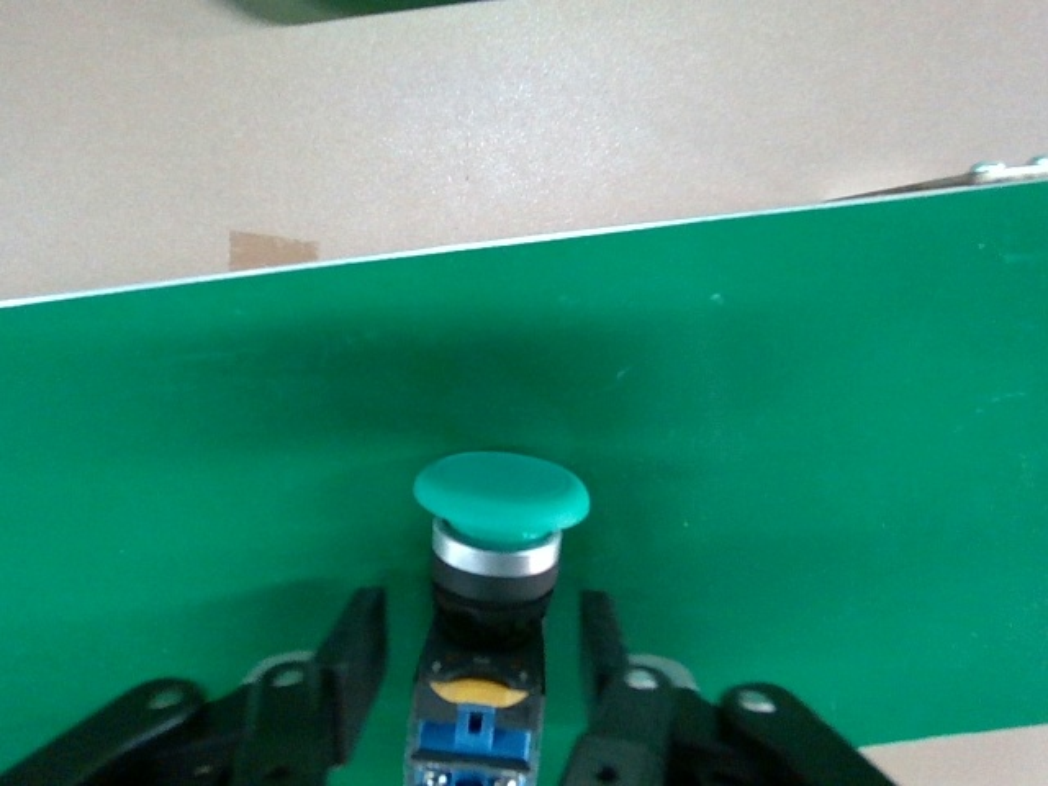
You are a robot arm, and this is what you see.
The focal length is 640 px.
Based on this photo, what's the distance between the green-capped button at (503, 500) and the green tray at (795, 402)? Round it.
8 cm
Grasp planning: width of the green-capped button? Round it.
4 cm
